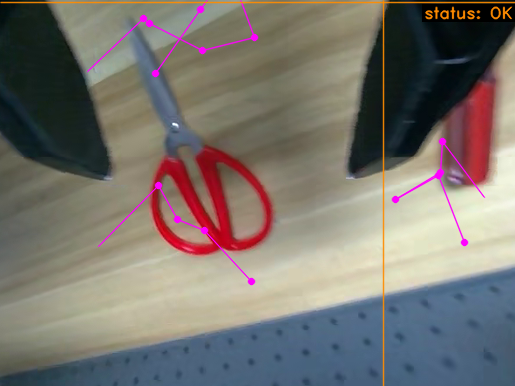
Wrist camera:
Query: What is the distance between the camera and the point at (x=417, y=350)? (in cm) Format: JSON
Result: {"answer_cm": 24.4}
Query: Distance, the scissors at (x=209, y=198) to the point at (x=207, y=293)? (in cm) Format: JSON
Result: {"answer_cm": 10.0}
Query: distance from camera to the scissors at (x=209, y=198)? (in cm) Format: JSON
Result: {"answer_cm": 25.0}
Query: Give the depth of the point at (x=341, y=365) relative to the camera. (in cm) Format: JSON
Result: {"answer_cm": 25.8}
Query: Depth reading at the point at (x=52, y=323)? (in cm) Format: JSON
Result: {"answer_cm": 34.9}
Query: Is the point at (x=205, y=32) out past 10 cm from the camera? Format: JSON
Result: {"answer": true}
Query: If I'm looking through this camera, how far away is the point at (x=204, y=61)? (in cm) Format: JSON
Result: {"answer_cm": 20.2}
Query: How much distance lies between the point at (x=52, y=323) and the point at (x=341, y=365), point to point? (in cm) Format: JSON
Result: {"answer_cm": 28.8}
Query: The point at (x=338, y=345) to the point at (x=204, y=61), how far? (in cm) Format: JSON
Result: {"answer_cm": 23.3}
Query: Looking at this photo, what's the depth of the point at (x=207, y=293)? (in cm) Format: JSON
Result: {"answer_cm": 30.2}
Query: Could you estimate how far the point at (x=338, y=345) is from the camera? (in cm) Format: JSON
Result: {"answer_cm": 27.3}
